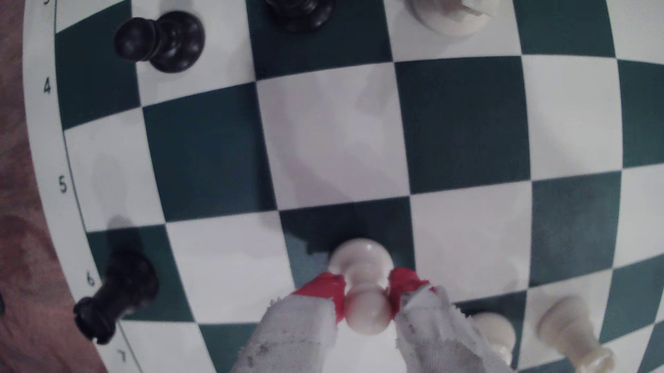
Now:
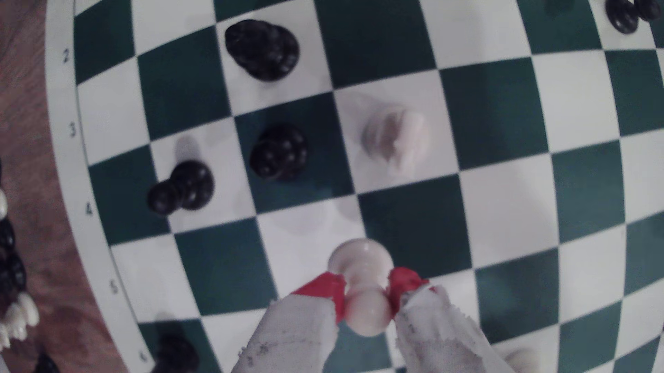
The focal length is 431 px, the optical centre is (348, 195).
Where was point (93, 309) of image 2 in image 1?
[39, 215]
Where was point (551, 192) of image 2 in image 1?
[614, 103]
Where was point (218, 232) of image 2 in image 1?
[200, 103]
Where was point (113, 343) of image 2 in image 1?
[58, 261]
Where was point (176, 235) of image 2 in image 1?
[146, 109]
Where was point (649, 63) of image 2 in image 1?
out of view
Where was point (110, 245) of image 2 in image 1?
[64, 128]
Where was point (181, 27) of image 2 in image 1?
out of view
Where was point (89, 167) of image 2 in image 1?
[57, 34]
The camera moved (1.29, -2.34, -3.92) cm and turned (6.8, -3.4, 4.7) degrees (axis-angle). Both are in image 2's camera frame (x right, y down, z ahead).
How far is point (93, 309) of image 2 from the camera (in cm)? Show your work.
Same point in image 1: (39, 215)
Lens distortion: too large to triangulate
Estimated depth: about 16.9 cm
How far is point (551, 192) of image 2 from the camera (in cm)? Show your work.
Same point in image 1: (614, 103)
Lens distortion: too large to triangulate
Estimated depth: about 14.7 cm
